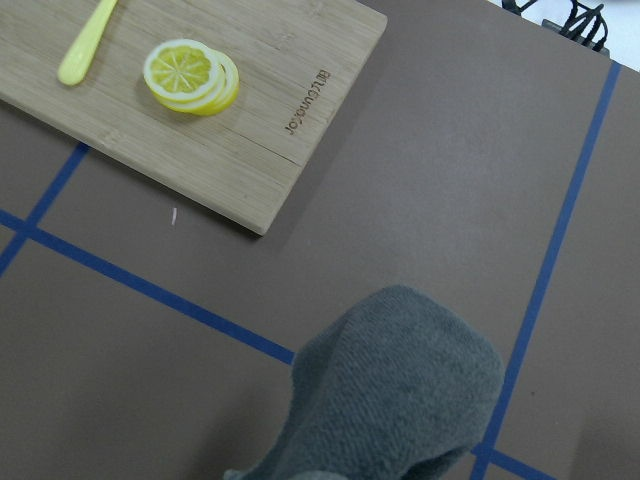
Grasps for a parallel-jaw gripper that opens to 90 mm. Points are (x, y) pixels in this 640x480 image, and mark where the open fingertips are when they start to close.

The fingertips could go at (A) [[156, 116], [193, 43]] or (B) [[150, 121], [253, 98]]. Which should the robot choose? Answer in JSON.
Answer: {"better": "A", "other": "slips"}

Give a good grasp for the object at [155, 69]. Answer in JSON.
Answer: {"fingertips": [[140, 95], [247, 73]]}

